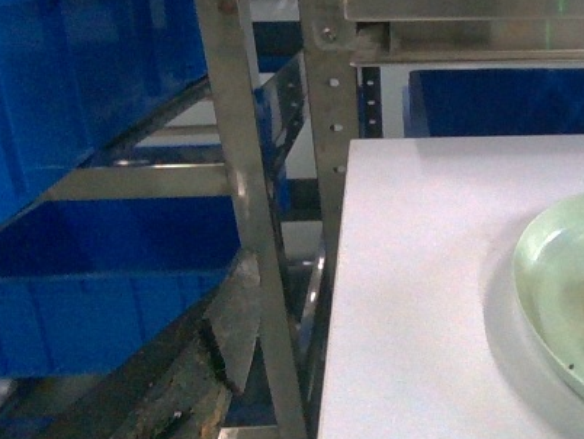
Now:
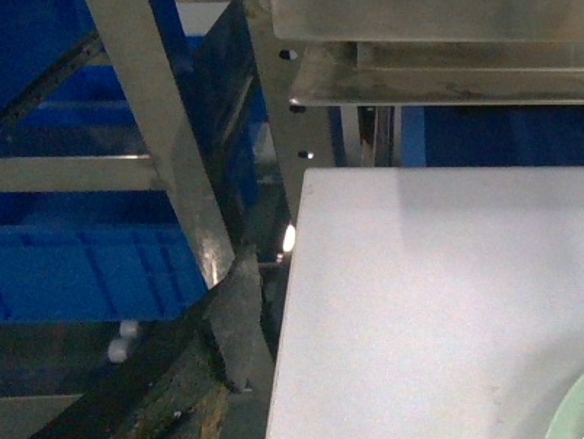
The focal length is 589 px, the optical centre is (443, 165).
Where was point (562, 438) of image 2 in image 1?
[536, 247]
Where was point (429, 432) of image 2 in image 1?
[448, 256]
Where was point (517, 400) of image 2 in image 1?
[506, 240]
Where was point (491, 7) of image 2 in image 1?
out of view
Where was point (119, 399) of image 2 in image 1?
on the gripper
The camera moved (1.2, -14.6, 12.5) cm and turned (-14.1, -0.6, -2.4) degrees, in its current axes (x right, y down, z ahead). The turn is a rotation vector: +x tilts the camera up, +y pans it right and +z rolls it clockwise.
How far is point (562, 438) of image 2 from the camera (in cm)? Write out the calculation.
Match in image 1: (536, 247)
Lens distortion: small
With the camera's turn undone = (536, 247) rotated by (14.1, 0.6, 2.4) degrees = (541, 105)
Parallax in y = 105 - 438 = -333 px
Pixels from centre = 105 - 165 = -60 px
Depth = (focal length * move down - pixels from centre * move ahead) / parallax = (589 * (-14.6) - (-60) * 12.5) / (-333) = (-8599.4 - (-750)) / (-333) = -7849.4 / (-333) = 23.6 cm
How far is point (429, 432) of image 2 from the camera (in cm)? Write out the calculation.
Match in image 1: (448, 256)
Lens distortion: small
With the camera's turn undone = (448, 256) rotated by (14.1, 0.6, 2.4) degrees = (453, 110)
Parallax in y = 110 - 432 = -322 px
Pixels from centre = 110 - 165 = -55 px
Depth = (focal length * move down - pixels from centre * move ahead) / parallax = (589 * (-14.6) - (-55) * 12.5) / (-322) = (-8599.4 - (-687.5)) / (-322) = -7911.9 / (-322) = 24.6 cm
